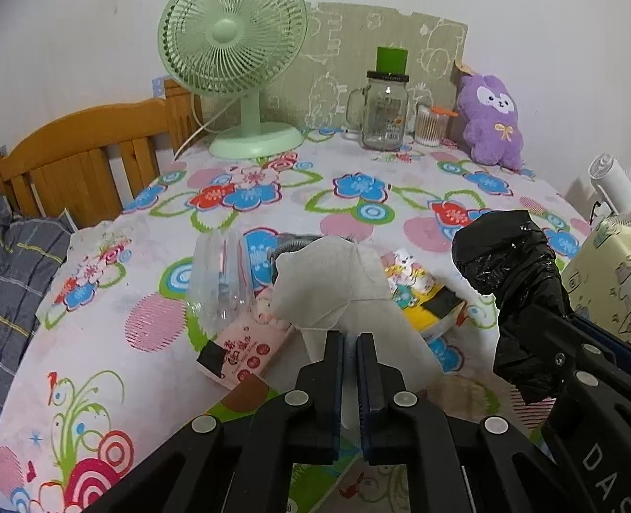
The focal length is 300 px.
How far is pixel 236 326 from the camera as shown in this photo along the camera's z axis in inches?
7.63

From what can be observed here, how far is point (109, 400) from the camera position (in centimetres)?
15.1

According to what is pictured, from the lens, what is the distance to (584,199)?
642mm

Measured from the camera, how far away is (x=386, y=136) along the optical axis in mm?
471

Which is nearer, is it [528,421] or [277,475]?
[277,475]

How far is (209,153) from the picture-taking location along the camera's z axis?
493 mm

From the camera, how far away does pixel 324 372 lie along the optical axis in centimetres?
9.2

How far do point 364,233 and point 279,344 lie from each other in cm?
15.3

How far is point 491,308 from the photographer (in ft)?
0.695

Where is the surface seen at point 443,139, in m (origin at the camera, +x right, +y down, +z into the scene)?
(0.280, -0.264, 0.585)

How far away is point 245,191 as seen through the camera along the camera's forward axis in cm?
37.0

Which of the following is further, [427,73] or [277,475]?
[427,73]

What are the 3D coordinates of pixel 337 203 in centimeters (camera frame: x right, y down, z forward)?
(2.5, -6.1, 34.0)

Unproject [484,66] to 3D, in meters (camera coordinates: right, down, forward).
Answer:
(0.361, -0.428, 0.479)

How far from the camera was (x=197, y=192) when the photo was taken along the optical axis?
1.230ft

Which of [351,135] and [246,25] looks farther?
[351,135]

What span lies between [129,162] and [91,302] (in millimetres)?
551

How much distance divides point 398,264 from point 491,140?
1.360ft

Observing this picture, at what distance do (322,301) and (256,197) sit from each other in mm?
257

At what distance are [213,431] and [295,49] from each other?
0.443m

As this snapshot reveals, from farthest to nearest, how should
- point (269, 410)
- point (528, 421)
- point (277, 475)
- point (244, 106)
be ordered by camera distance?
point (244, 106)
point (528, 421)
point (269, 410)
point (277, 475)

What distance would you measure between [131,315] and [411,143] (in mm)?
547

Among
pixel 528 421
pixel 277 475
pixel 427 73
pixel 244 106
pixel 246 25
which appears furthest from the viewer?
pixel 427 73
